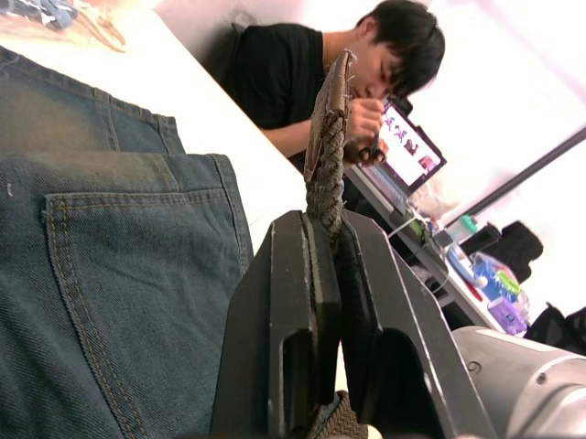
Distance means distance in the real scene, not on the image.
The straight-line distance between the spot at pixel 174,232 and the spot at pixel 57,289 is 81mm.
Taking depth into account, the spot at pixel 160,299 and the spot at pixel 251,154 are 345mm apart.
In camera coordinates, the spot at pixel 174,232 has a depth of 247mm.
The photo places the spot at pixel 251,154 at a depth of 539mm.
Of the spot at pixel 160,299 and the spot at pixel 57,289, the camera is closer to the spot at pixel 57,289.
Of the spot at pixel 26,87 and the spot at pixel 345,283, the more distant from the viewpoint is the spot at pixel 26,87.
